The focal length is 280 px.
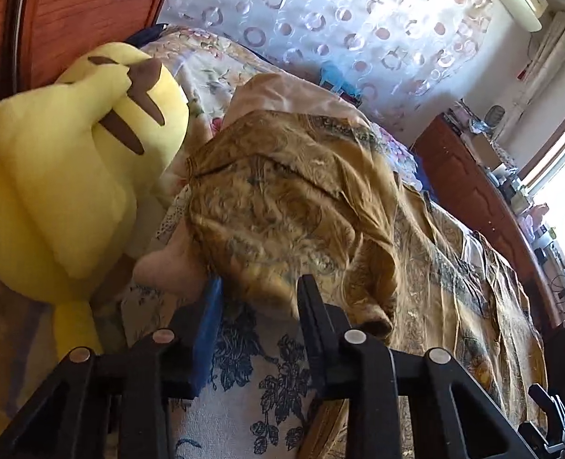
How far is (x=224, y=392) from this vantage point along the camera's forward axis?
0.119 m

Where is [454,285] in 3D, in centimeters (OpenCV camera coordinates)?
(18.6, 6.1, 26.3)

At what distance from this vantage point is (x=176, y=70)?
68.5 centimetres

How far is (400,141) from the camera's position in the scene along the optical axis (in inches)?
83.83

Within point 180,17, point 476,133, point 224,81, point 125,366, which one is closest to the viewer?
point 125,366

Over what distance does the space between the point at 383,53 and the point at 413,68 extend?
0.250 meters

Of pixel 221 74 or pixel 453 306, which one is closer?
pixel 453 306

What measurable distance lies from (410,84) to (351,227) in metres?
2.092

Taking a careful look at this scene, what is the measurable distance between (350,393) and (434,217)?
351 millimetres

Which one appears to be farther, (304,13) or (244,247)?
(304,13)

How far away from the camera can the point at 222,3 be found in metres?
1.376

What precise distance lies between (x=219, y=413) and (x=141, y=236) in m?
0.355

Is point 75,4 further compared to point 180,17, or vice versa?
point 180,17

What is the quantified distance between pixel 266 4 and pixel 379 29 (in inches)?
30.34

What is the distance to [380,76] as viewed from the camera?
5.734ft

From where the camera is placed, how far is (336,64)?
1.713 m

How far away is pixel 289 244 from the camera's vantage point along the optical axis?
6.12 inches

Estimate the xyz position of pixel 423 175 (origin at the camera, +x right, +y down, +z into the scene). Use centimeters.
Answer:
(74.5, -27.4, 135.7)

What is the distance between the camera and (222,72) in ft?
2.903

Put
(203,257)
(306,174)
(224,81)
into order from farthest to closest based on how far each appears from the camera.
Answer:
(224,81), (306,174), (203,257)

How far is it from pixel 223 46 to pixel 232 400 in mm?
1233

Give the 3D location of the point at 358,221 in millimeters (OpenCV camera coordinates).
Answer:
(54, -5, 195)

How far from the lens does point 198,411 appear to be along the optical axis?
108 mm
